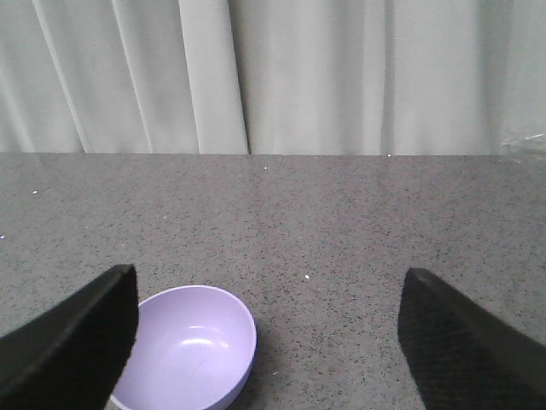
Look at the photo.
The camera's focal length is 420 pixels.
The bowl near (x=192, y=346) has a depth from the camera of 40.9 cm.
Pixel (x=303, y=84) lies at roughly 70.3 cm from the camera.
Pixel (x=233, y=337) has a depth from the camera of 39.8 cm.
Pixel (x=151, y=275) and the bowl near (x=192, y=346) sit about 13.9 cm from each other.
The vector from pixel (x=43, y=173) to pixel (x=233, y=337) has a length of 57.8 cm.
